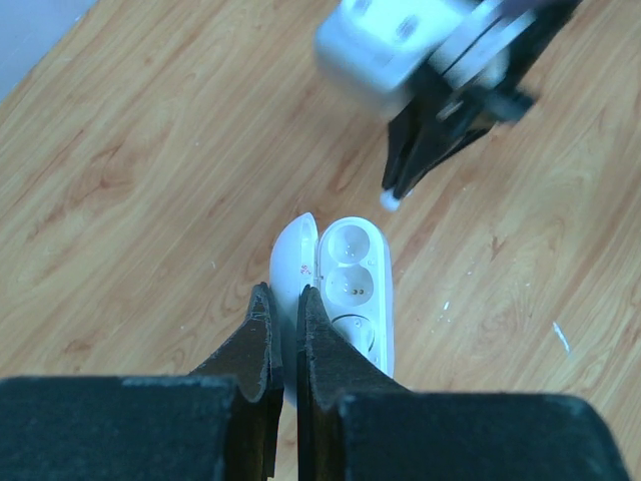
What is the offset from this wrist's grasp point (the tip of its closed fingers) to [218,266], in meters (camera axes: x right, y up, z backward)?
(-0.087, -0.005, -0.257)

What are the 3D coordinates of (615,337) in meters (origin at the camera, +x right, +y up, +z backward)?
(0.266, -0.088, -0.403)

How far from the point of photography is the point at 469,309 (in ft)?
1.328

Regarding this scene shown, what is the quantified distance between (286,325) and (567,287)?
38.8 cm

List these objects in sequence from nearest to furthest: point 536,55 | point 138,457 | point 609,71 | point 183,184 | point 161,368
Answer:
1. point 138,457
2. point 536,55
3. point 161,368
4. point 183,184
5. point 609,71

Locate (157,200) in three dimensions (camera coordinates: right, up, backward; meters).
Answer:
(-0.161, 0.039, -0.419)

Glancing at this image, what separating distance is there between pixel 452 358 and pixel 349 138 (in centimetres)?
23.1

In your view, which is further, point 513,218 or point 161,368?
point 513,218

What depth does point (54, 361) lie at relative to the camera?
38.1 cm

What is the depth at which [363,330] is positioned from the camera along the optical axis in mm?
142

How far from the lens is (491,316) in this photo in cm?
40.4

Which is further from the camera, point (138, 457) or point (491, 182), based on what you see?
point (491, 182)

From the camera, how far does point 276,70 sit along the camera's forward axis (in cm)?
45.6

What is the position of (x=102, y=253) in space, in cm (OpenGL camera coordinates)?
(-21.0, -1.2, -40.5)

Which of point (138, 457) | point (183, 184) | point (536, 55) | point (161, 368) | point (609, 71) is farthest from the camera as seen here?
point (609, 71)

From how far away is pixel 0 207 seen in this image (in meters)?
0.411

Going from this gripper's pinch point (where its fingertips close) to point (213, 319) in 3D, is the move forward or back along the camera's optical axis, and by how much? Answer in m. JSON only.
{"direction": "forward", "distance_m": 0.246}

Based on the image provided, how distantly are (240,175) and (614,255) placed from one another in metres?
0.364

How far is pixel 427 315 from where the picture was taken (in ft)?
1.319

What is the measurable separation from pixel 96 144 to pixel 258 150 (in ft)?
0.549

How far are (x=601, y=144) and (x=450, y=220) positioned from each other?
17.6 cm

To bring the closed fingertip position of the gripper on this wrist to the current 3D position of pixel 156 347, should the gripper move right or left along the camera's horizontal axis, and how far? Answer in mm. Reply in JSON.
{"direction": "left", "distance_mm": 140}

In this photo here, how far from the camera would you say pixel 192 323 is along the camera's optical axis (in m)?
0.393

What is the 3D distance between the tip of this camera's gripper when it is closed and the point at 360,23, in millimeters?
101

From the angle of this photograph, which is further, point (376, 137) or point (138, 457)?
point (376, 137)

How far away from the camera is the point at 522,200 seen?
16.96 inches

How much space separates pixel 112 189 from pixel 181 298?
13.2 centimetres
